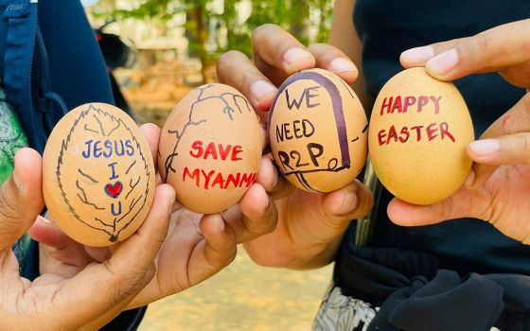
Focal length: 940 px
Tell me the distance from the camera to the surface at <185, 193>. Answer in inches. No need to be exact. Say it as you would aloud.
sixteen inches
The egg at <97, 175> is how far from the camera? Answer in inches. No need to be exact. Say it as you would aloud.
fourteen inches
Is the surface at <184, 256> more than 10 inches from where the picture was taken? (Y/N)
Y
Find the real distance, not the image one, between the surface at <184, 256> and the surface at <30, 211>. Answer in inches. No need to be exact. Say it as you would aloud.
three inches
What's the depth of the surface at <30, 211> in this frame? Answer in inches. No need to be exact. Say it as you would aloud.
fourteen inches
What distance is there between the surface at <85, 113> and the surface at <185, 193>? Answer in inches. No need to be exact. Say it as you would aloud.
two inches
